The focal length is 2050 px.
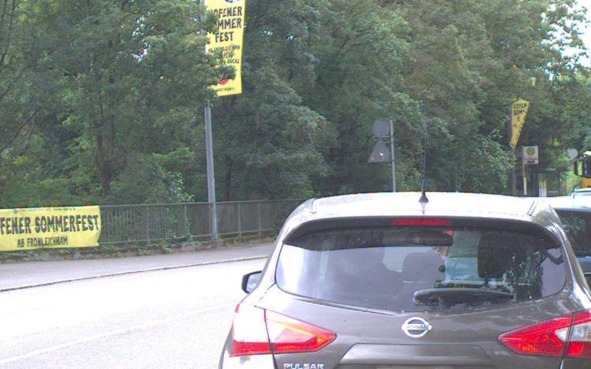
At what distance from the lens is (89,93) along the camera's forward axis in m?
55.1

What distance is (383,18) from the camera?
64.8 metres

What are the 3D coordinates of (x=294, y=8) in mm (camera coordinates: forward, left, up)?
(58944, 44, 5031)

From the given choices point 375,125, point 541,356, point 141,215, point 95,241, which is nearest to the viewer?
point 541,356

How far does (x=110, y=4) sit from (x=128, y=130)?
3.24 meters

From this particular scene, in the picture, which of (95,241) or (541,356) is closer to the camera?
(541,356)

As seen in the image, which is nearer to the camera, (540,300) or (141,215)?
(540,300)

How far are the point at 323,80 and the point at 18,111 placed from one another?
17.1 m

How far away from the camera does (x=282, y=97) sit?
5936cm

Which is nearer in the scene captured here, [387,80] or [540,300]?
[540,300]

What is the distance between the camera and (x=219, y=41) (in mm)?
48830

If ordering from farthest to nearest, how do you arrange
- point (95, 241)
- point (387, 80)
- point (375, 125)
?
point (375, 125) > point (387, 80) > point (95, 241)

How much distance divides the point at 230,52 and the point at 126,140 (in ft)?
13.3

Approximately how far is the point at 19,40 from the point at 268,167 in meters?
13.9

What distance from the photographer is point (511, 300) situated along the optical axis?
328 inches

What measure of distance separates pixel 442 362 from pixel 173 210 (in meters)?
42.2

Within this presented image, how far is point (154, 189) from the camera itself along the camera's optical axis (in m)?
50.1

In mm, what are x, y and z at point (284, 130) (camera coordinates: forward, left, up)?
(63708, 350, 1676)

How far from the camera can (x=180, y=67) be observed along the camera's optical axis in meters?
50.3

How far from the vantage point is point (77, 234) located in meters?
46.2

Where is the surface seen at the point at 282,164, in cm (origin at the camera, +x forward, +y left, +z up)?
(5837, 37, 57)

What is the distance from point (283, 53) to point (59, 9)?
9202mm

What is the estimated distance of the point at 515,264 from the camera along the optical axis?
8.27 m
